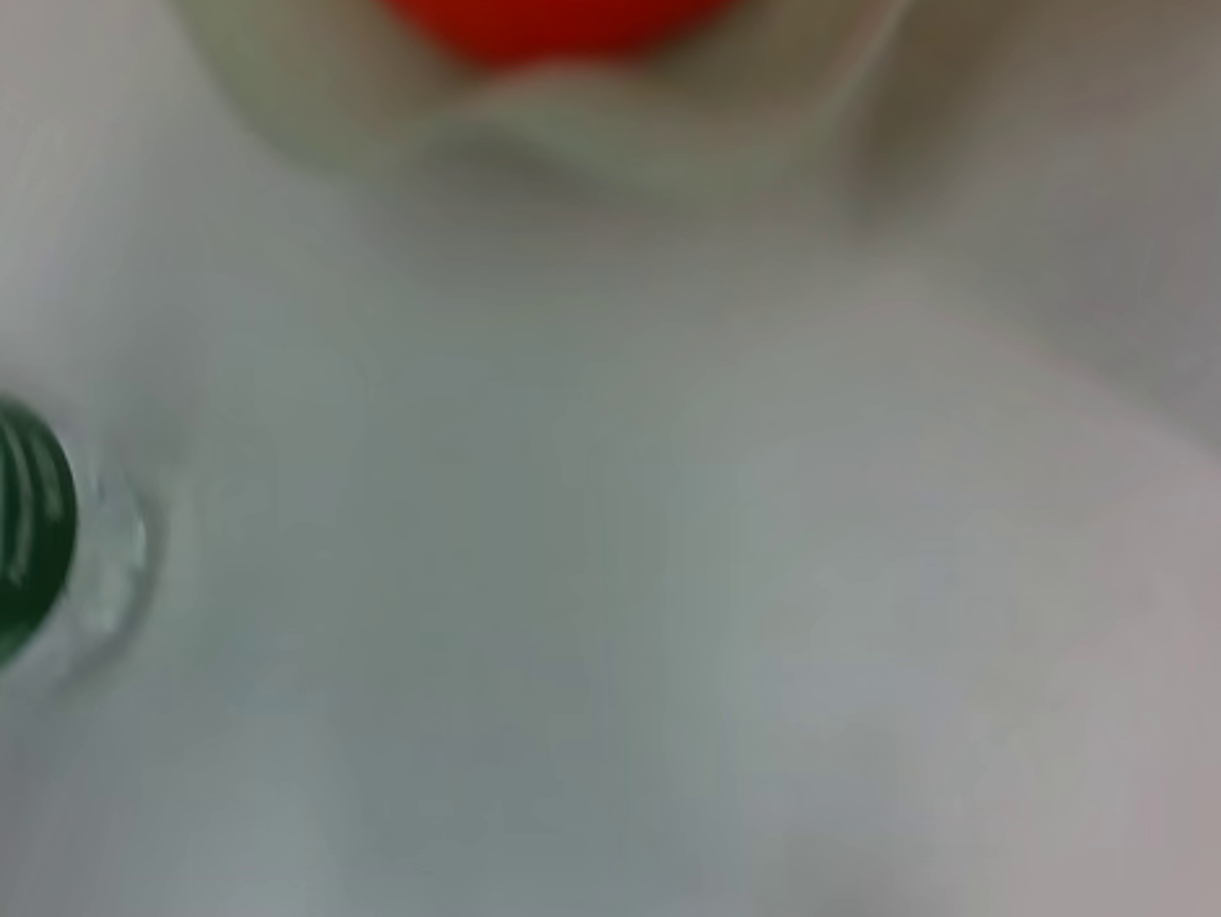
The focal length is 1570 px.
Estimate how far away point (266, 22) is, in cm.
27.7
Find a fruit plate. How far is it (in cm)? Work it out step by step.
Pixel: (331, 76)
Endpoints: (219, 83), (866, 83)
Size in the image = 866 - 219 = 647 px
Actual size ≈ 11.2 cm
Distance = focal length · actual size / size in the image = 1570 · 11.2 / 647 = 27.2 cm
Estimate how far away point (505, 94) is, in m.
0.241
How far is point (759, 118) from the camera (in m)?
0.282
